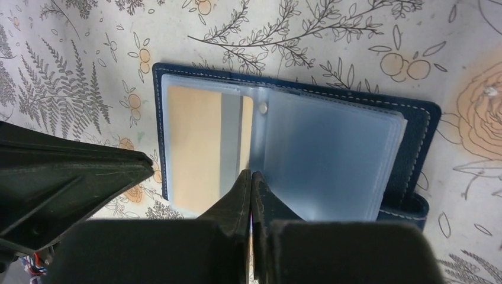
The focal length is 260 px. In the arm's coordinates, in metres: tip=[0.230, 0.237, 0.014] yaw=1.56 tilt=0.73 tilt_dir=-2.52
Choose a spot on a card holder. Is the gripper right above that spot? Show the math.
Card holder: at (331, 153)
Where the gripper would land: (259, 170)
Gap right in the picture ≈ 0.045 m
Gap up in the picture ≈ 0.022 m
Picture right, in the arm's axes = (cos(yaw), sin(yaw)) = (cos(1.56), sin(1.56)) = (0.011, 1.000)
Picture up, in the arm's axes = (-sin(yaw), cos(yaw)) = (-1.000, 0.011)
Move = gap right · picture right + gap up · picture up = 0.045 · (0.011, 1.000) + 0.022 · (-1.000, 0.011) = (-0.022, 0.045) m
Target = tip + move = (0.230, 0.237) + (-0.022, 0.045) = (0.208, 0.282) m
Length of the move = √((-0.022)² + 0.045²) = 0.050 m
Lined up (within 0.02 m)? 0.050 ≥ 0.02, so no
